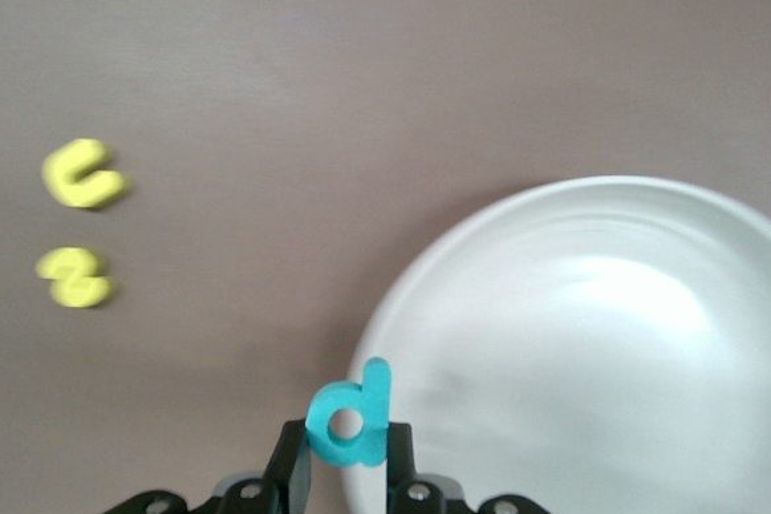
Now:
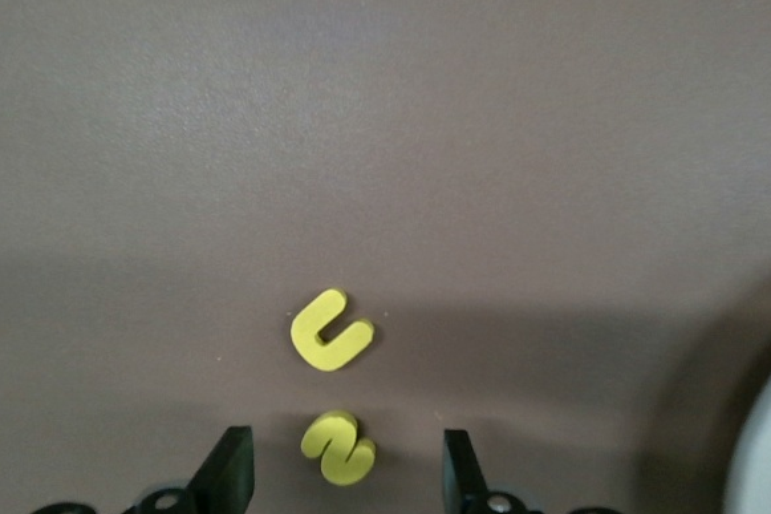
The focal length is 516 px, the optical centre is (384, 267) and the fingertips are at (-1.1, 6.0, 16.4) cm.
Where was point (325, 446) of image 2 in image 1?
[60, 273]
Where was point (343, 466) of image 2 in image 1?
[75, 292]
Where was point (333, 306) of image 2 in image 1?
[88, 153]
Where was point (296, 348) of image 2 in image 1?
[43, 181]
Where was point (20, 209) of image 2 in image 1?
out of view
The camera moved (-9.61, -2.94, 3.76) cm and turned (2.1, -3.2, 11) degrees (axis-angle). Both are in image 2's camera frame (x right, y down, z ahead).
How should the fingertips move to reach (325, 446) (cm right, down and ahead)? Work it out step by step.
Match in image 1: (60, 273)
Lens distortion: small
Without the rotation = (60, 273) rotated by (-2.1, 3.2, -11) degrees = (106, 349)
Disparity in x = 106 - 325 = -219 px
Pixels from centre = 106 - 384 = -278 px
Depth = (focal length × move right - pixels from centre × move ahead) / disparity = (516 × (-9.61) - (-278) × 3.76) / (-219) = (-4958.76 - (-1045.28)) / (-219) = -3913.48 / (-219) = 17.9 cm
Right of the camera = (x - centre x) × depth / focal length = (325 - 384) × 17.9 / 516 = -2.0 cm
Down from the camera = (y - centre y) × depth / focal length = (446 - 267) × 17.9 / 516 = 6.2 cm
Offset = (right, down, depth) - fingertips = (-2.0, 6.2, 17.9) - (-1.1, 6.0, 16.4) = (-0.9, 0.2, 1.5) cm
Between the fingers? maybe
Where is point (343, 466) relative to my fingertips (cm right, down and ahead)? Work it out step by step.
Match in image 1: (75, 292)
Lens distortion: small
Without the rotation = (75, 292) rotated by (-2.1, 3.2, -11) degrees = (123, 364)
Disparity in x = 123 - 343 = -220 px
Pixels from centre = 123 - 384 = -261 px
Depth = (focal length × move right - pixels from centre × move ahead) / disparity = (516 × (-9.61) - (-261) × 3.76) / (-220) = (-4958.76 - (-981.36)) / (-220) = -3977.4 / (-220) = 18.1 cm
Right of the camera = (x - centre x) × depth / focal length = (343 - 384) × 18.1 / 516 = -1.4 cm
Down from the camera = (y - centre y) × depth / focal length = (466 - 267) × 18.1 / 516 = 7.0 cm
Offset = (right, down, depth) - fingertips = (-1.4, 7.0, 18.1) - (-1.1, 6.0, 16.4) = (-0.3, 1.0, 1.7) cm
Between the fingers? no
